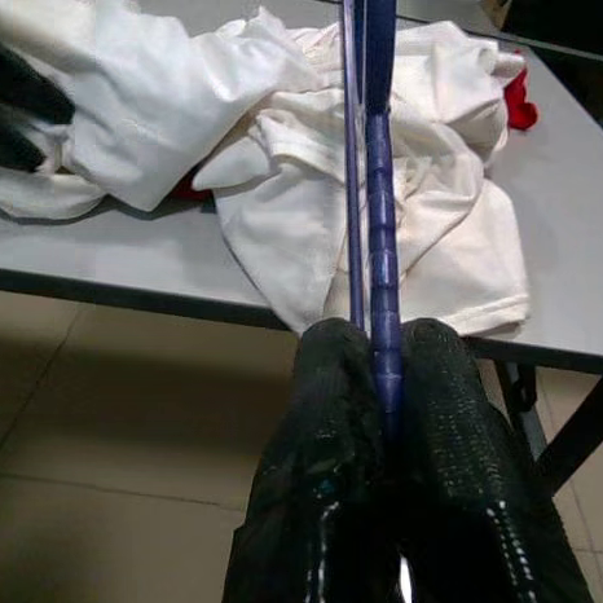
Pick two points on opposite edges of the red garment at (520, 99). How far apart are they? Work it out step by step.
Real span ≈ 5.8 cm
Opposite edges: (517, 76), (525, 130)
Span in pixels = √((525 − 517)² + (130 − 76)²) = 55 px
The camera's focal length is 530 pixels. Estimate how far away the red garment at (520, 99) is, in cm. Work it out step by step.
Distance = focal length × real span / span in pixels = 530 × 5.8 / 55 = 55.9 cm
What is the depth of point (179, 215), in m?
0.329
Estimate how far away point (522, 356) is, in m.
0.314
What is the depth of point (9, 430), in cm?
96.4
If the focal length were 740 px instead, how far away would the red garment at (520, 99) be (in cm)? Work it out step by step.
Distance = focal length × real span / span in pixels = 740 × 5.8 / 55 = 78.0 cm
